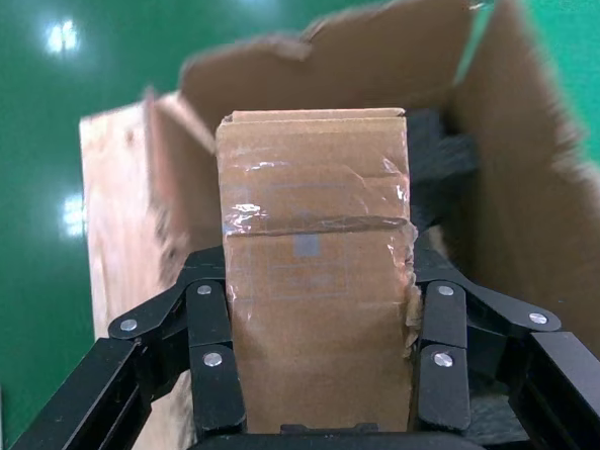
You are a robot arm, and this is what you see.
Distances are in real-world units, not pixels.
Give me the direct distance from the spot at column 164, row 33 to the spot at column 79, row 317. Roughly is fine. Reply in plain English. I get 0.39 meters.
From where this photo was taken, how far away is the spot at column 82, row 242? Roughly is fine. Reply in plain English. Somewhere near 0.55 meters.
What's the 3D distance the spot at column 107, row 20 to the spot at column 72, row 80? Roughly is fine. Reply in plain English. 0.10 meters
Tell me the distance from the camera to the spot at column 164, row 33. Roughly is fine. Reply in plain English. The spot at column 164, row 33 sits about 0.59 meters away.
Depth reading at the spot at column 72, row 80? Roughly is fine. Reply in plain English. The spot at column 72, row 80 sits about 0.60 meters away.
